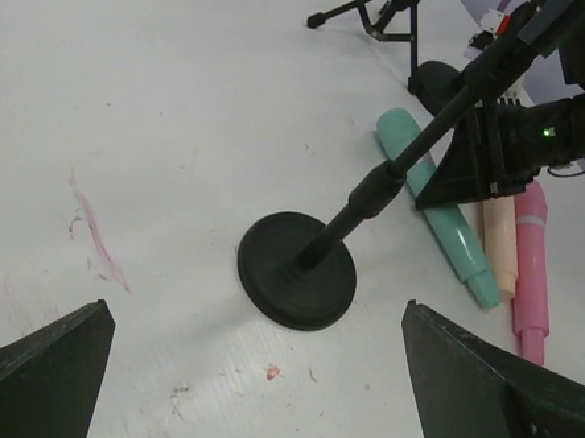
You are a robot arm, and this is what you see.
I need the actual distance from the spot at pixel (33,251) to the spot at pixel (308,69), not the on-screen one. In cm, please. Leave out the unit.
37.8

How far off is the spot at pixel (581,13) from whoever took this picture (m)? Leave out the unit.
0.199

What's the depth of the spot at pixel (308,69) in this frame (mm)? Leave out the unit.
613

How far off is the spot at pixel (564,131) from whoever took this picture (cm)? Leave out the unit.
44.5

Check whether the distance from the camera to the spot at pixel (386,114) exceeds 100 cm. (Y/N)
N

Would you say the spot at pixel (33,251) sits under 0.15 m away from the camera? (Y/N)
N

